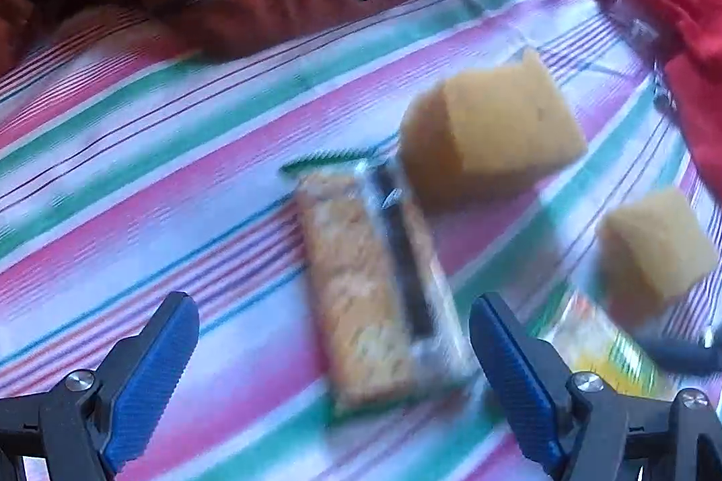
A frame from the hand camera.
Should the camera swing right or left to carry the striped cloth at pixel (113, 175) away from the centre of the view? -> Right.
To move the striped cloth at pixel (113, 175) toward the frame edge it is already nearest, should the wrist yaw left or right? -> Right.
